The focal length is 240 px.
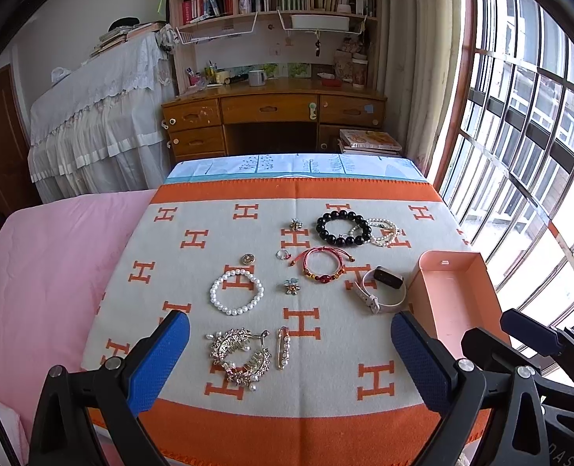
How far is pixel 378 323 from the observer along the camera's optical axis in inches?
11.00

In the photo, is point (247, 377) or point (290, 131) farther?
point (290, 131)

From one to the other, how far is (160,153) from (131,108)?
357 millimetres

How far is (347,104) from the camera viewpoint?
105.2 centimetres

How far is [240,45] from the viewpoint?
4.063 feet

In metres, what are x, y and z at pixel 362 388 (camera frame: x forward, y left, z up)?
(0.221, -0.086, -0.175)

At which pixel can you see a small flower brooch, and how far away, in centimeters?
(290, 287), 31.9 centimeters

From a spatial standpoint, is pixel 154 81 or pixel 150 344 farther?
pixel 154 81

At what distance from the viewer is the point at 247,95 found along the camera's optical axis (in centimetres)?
105.1

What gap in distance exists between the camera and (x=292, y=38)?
121.0 cm

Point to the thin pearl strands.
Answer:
[381,232]

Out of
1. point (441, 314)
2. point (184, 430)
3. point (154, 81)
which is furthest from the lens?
point (154, 81)

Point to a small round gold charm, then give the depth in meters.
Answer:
(247, 259), 0.359 meters

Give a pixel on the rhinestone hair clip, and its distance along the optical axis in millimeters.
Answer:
(240, 355), 257 millimeters

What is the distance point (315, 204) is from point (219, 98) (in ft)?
3.156

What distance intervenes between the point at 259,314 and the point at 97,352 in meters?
0.263

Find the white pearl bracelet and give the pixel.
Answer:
[236, 292]

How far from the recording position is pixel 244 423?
0.644 feet

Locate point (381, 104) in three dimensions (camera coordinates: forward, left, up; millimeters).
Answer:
(1027, -473, 658)

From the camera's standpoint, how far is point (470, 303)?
0.916 ft

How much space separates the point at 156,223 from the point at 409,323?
0.475 metres

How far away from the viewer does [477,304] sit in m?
0.276

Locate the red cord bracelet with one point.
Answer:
[321,265]
